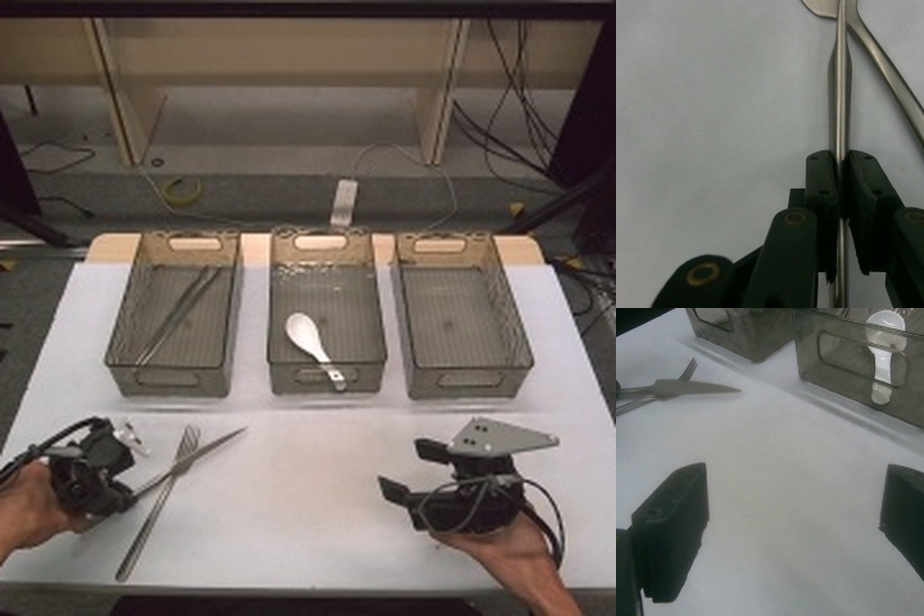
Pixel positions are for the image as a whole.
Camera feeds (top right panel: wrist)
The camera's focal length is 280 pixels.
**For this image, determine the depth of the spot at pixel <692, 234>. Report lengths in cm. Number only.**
12.0

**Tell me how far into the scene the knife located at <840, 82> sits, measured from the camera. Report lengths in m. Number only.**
0.102

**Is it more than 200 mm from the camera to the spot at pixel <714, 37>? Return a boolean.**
false

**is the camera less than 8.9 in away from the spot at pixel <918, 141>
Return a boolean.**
true

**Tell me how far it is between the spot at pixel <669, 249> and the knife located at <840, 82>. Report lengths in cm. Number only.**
9.6

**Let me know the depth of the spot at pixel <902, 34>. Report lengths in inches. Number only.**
3.9

